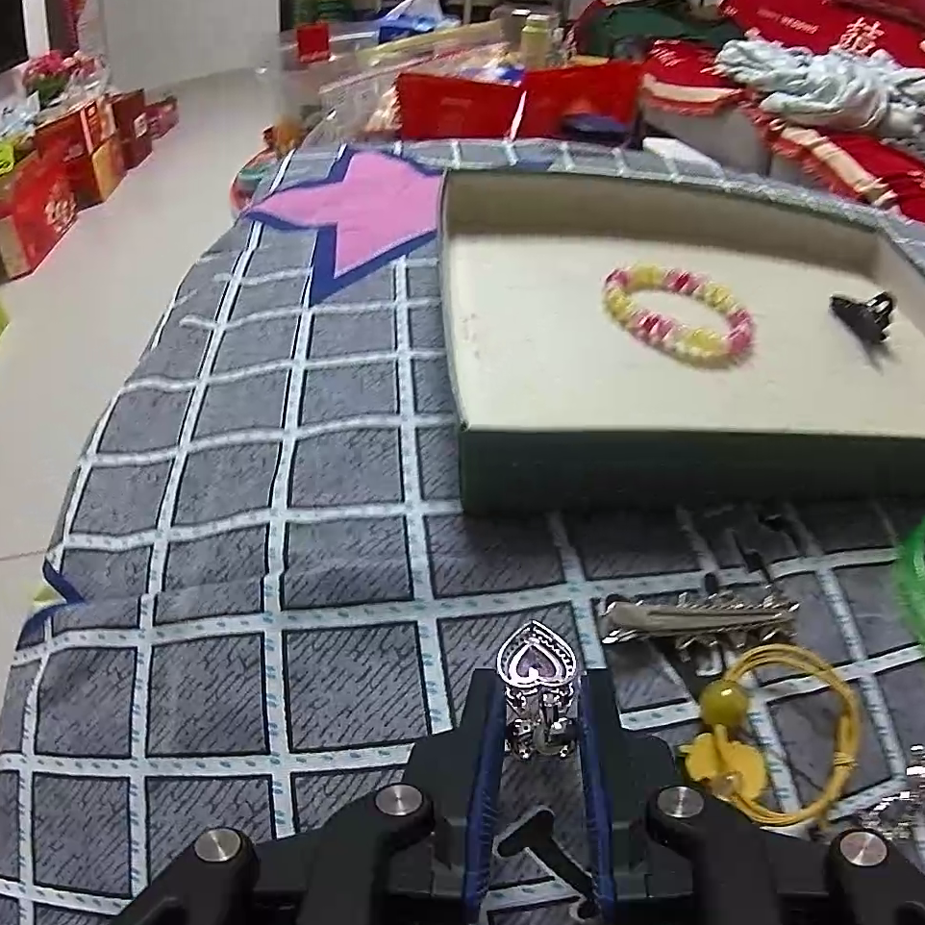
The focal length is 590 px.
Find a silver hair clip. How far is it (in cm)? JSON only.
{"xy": [538, 669], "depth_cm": 13.3}
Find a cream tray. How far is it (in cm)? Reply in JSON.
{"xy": [753, 436], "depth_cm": 17.1}
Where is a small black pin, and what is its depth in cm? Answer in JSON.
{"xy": [870, 318], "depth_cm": 26.6}
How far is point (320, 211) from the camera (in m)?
0.305
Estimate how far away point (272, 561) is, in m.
0.165
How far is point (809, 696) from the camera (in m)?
0.160
